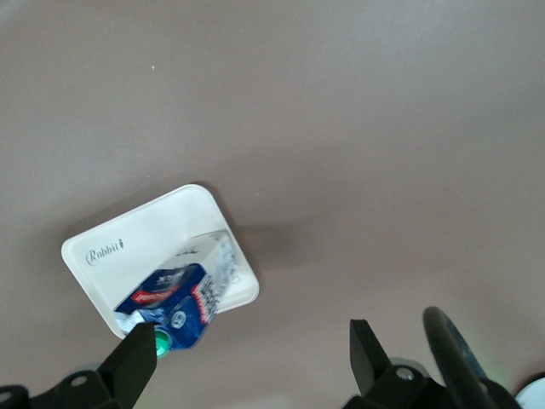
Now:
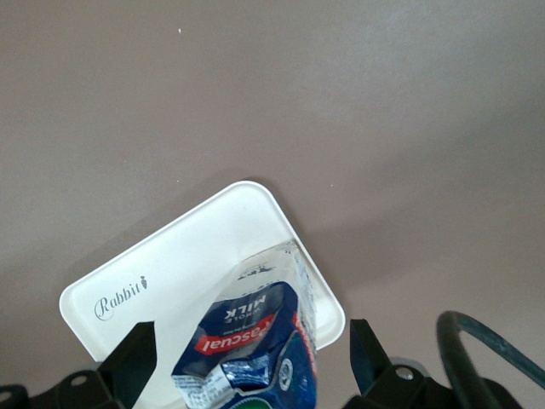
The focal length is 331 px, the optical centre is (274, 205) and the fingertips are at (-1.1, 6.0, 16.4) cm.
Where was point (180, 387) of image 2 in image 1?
[116, 317]
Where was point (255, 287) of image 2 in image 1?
[181, 264]
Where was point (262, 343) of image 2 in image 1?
[164, 301]
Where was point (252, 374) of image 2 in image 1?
[154, 317]
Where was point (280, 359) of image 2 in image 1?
[173, 311]
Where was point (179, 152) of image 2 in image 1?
[149, 156]
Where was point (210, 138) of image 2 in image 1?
[172, 149]
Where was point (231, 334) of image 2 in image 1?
[155, 292]
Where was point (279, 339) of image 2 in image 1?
[175, 300]
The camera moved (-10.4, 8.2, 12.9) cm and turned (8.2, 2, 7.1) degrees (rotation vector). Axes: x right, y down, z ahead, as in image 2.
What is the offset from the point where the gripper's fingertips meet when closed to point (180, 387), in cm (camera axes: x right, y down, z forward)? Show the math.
Same point in image 1: (116, 317)
Lens distortion: small
Corrected for the turn = (116, 317) rotated by (-8.2, -2, -7.1) degrees = (110, 397)
Shift in x = 110 - 180 = -70 px
Pixels from centre = 110 - 274 = -164 px
Depth = (focal length * move right - pixels from centre * move ahead) / shift = (331 * (-10.4) - (-164) * 12.9) / (-70) = (-3442.4 - (-2115.6)) / (-70) = -1326.8 / (-70) = 19.0 cm
Right of the camera = (x - centre x) * depth / focal length = (180 - 274) * 19.0 / 331 = -5.4 cm
Down from the camera = (y - centre y) * depth / focal length = (387 - 205) * 19.0 / 331 = 10.4 cm
Offset = (right, down, depth) - fingertips = (-5.4, 10.4, 19.0) - (-1.1, 6.0, 16.4) = (-4.3, 4.4, 2.6) cm
Between the fingers? no
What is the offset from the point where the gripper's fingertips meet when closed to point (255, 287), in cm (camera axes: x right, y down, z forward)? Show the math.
Same point in image 1: (181, 264)
Lens distortion: small
Corrected for the turn = (181, 264) rotated by (-8.2, -2, -7.1) degrees = (176, 328)
Shift in x = 176 - 255 = -79 px
Pixels from centre = 176 - 274 = -98 px
Depth = (focal length * move right - pixels from centre * move ahead) / shift = (331 * (-10.4) - (-98) * 12.9) / (-79) = (-3442.4 - (-1264.2)) / (-79) = -2178.2 / (-79) = 27.6 cm
Right of the camera = (x - centre x) * depth / focal length = (255 - 274) * 27.6 / 331 = -1.6 cm
Down from the camera = (y - centre y) * depth / focal length = (287 - 205) * 27.6 / 331 = 6.8 cm
Offset = (right, down, depth) - fingertips = (-1.6, 6.8, 27.6) - (-1.1, 6.0, 16.4) = (-0.5, 0.8, 11.2) cm
Between the fingers? no
